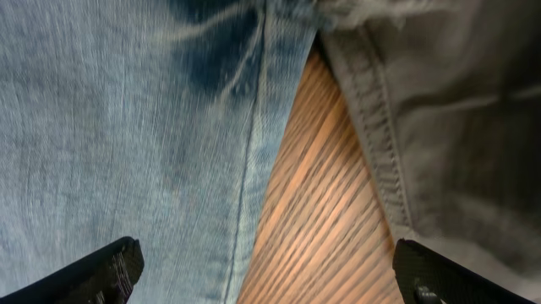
Question: how much behind the spot at column 343, row 79 is the spot at column 247, row 201
Report lengths in millimeters. Use a full sentence.
Answer: Depth-wise, the spot at column 247, row 201 exceeds the spot at column 343, row 79 by 27 millimetres.

Question: At what distance from the camera does the spot at column 83, row 286 appear? Report lengths in millimeters. Use a full sentence.
Answer: In camera coordinates, the spot at column 83, row 286 has a depth of 67 millimetres.

Question: What distance separates the spot at column 453, row 148 from the camera? Report lengths in millimeters. Use a full sentence.
Answer: The distance between the lens and the spot at column 453, row 148 is 86 millimetres.

Question: What's the range from the camera to the spot at column 14, row 122? Report lengths in millimeters. Use a full sentence.
Answer: The spot at column 14, row 122 is at a depth of 99 millimetres.

Question: What's the camera's distance to the spot at column 248, row 118? Report lengths in millimeters. Use a full sentence.
Answer: The camera sees the spot at column 248, row 118 at a depth of 101 millimetres.

Question: The spot at column 423, row 82 is how far from the camera? Report lengths in millimeters. Use a full sentence.
Answer: The image puts the spot at column 423, row 82 at a depth of 84 millimetres.

Question: need distance the spot at column 14, row 122 to the spot at column 423, row 82
Report lengths in millimeters. Use a full sentence.
Answer: Between the spot at column 14, row 122 and the spot at column 423, row 82, the distance is 141 millimetres.

